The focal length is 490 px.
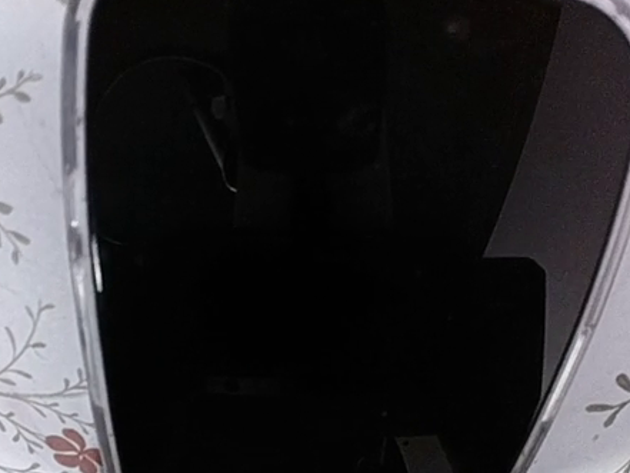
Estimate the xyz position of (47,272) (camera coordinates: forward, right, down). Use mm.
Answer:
(72, -44, 6)

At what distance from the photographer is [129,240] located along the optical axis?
0.221 ft

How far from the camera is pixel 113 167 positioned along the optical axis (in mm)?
65

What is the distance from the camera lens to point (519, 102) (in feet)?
0.21

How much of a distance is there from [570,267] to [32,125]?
0.09 metres

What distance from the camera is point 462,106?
0.06 meters

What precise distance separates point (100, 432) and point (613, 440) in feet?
0.36

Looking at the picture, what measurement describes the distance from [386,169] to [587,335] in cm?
4.9

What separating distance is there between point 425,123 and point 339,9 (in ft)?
0.06

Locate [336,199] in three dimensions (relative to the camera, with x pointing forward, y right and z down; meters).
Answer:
(0.067, 0.003, -0.005)

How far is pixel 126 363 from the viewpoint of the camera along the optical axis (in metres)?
0.07

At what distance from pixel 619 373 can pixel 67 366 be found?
0.11 metres

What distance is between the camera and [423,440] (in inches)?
3.12

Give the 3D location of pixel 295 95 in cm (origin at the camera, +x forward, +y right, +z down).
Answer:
(6.3, -0.3, -1.9)

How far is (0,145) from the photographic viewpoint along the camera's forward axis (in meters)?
0.06

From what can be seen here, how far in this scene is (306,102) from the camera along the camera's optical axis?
0.06 m

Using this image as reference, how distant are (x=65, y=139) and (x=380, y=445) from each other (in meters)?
0.07

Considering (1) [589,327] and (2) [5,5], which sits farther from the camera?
(1) [589,327]

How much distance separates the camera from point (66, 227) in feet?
0.23
